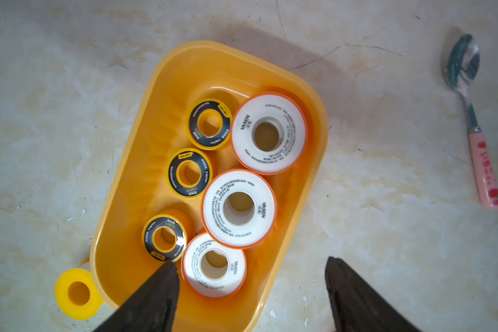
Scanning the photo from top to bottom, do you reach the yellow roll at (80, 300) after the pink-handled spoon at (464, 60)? yes
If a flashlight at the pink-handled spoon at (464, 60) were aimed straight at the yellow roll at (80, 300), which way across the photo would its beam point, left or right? left
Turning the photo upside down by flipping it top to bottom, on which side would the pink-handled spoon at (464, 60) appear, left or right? right
